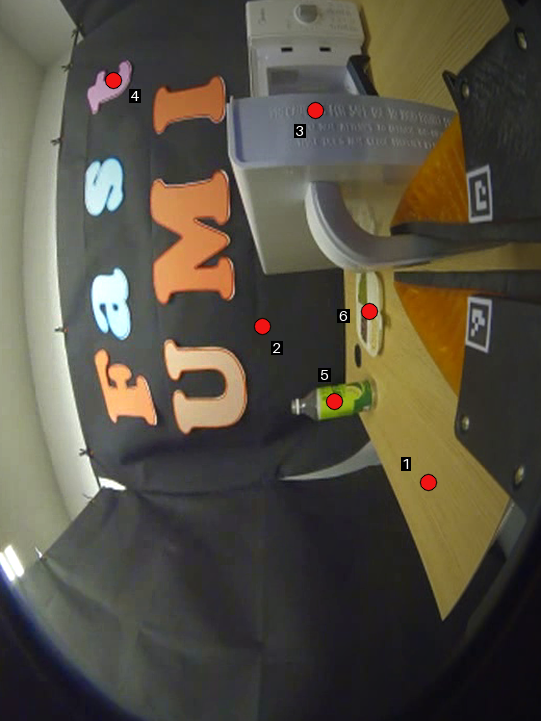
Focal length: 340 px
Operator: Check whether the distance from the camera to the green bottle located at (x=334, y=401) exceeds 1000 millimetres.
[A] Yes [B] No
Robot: [B]
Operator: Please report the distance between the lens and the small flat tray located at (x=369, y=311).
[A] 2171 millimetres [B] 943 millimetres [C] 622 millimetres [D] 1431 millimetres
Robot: [C]
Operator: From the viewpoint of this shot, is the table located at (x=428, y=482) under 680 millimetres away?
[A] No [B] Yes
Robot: [B]
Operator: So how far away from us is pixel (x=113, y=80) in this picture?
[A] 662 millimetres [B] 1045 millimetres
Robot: [A]
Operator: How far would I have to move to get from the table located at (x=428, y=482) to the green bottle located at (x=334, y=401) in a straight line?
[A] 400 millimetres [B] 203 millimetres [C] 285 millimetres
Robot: [C]
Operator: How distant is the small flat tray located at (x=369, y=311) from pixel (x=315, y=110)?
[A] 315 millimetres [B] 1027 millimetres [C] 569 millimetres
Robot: [C]
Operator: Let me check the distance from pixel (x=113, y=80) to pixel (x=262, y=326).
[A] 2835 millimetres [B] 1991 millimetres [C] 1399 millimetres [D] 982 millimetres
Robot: [D]
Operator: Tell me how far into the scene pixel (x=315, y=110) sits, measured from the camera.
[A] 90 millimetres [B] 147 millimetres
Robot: [A]
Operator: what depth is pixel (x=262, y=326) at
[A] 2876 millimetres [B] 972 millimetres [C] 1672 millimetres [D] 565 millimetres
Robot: [B]
